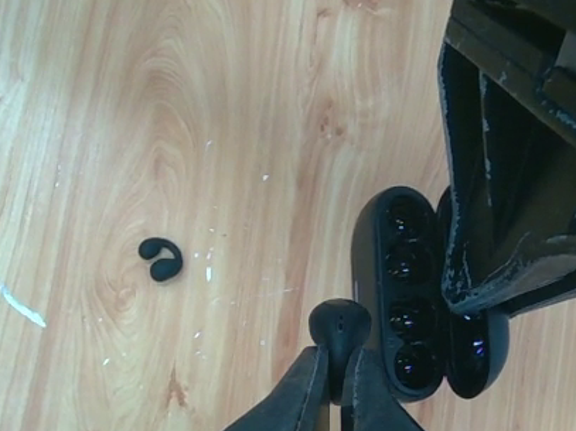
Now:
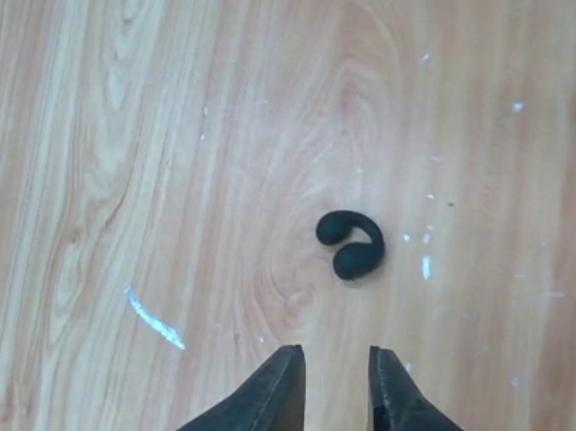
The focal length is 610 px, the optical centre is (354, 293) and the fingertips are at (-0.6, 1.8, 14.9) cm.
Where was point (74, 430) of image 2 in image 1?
out of view
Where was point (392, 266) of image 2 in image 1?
[187, 273]
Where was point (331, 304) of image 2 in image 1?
[148, 296]
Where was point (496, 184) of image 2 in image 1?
[251, 224]
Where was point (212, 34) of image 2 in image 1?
[63, 115]
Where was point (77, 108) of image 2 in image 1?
out of view
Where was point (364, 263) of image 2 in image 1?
[170, 271]
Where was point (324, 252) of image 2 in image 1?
[144, 264]
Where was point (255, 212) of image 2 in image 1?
[95, 237]
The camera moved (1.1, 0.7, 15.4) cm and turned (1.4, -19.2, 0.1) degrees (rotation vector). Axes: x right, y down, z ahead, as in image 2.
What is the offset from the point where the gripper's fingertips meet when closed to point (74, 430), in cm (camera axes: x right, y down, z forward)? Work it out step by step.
Same point in image 1: out of view, so can't triangulate
Depth by eye ≈ 23.5 cm
Right of the camera = (x - centre x) * depth / focal length = (74 - 354) * 23.5 / 610 = -10.8 cm
Down from the camera = (y - centre y) * depth / focal length = (430 - 293) * 23.5 / 610 = 5.3 cm
Offset = (right, down, depth) - fingertips = (-10.8, 5.3, 23.5) - (-0.6, 1.8, 14.9) = (-10.2, 3.5, 8.6) cm
Would closing now pinch that exact spot? no
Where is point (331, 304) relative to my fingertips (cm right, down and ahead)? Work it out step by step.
Same point in image 1: (148, 296)
Lens distortion: small, but the parallax is too slight for a reliable depth
Depth by eye ≈ 23.2 cm
Right of the camera = (x - centre x) * depth / focal length = (331 - 354) * 23.2 / 610 = -0.9 cm
Down from the camera = (y - centre y) * depth / focal length = (304 - 293) * 23.2 / 610 = 0.4 cm
Offset = (right, down, depth) - fingertips = (-0.9, 0.4, 23.2) - (-0.6, 1.8, 14.9) = (-0.3, -1.4, 8.3) cm
Would closing now pinch that exact spot? no
